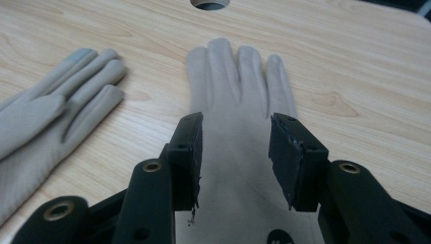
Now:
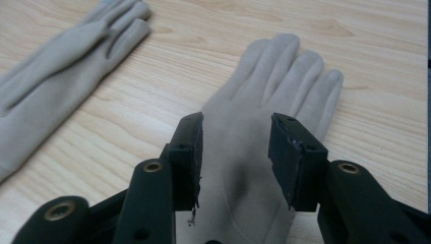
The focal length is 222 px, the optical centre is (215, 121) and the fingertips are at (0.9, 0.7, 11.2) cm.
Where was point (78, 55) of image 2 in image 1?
[23, 141]
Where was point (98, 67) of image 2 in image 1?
[48, 155]
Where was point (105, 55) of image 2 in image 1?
[60, 138]
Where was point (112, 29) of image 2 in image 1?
[72, 102]
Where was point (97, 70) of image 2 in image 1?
[47, 160]
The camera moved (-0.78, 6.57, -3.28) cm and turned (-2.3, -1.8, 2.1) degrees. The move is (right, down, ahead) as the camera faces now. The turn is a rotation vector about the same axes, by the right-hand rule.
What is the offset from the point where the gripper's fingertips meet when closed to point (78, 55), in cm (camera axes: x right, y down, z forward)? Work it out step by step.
In image 1: (23, 141)
Lens distortion: small
With the camera's turn undone = (23, 141) rotated by (2.3, 1.8, -2.1) degrees = (36, 138)
Shift in y = 138 - 55 = 83 px
Pixels from centre = 138 - 121 = 17 px
Depth = (focal length * move down - pixels from centre * move ahead) / shift = (222 * 6.57 - 17 * (-3.28)) / 83 = (1458.54 - (-55.76)) / 83 = 1514.3 / 83 = 18.2 cm
Right of the camera = (x - centre x) * depth / focal length = (78 - 215) * 18.2 / 222 = -11.2 cm
Down from the camera = (y - centre y) * depth / focal length = (55 - 121) * 18.2 / 222 = -5.4 cm
From the fingertips = (right, down, depth) - fingertips = (-11.2, -5.4, 18.2) - (0.9, 0.7, 11.2) = (-12.1, -6.1, 7.0) cm
Is that point where the fingertips would close? no
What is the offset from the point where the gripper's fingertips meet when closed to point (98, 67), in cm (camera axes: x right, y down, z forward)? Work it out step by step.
In image 1: (48, 155)
Lens distortion: small
With the camera's turn undone = (48, 155) rotated by (2.3, 1.8, -2.1) degrees = (61, 151)
Shift in y = 151 - 67 = 84 px
Pixels from centre = 151 - 121 = 30 px
Depth = (focal length * move down - pixels from centre * move ahead) / shift = (222 * 6.57 - 30 * (-3.28)) / 84 = (1458.54 - (-98.4)) / 84 = 1556.94 / 84 = 18.5 cm
Right of the camera = (x - centre x) * depth / focal length = (98 - 215) * 18.5 / 222 = -9.8 cm
Down from the camera = (y - centre y) * depth / focal length = (67 - 121) * 18.5 / 222 = -4.5 cm
From the fingertips = (right, down, depth) - fingertips = (-9.8, -4.5, 18.5) - (0.9, 0.7, 11.2) = (-10.7, -5.2, 7.3) cm
Is that point where the fingertips would close? no
